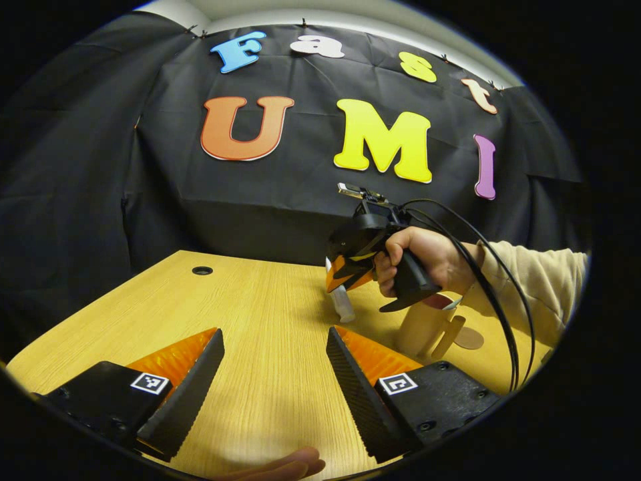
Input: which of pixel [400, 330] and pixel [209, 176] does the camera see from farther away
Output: pixel [209, 176]
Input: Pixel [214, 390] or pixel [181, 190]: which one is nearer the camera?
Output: pixel [214, 390]
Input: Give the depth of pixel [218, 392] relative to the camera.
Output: around 5.7 in
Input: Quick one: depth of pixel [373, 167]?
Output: around 24.4 in
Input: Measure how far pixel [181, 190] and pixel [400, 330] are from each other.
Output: around 26.6 in
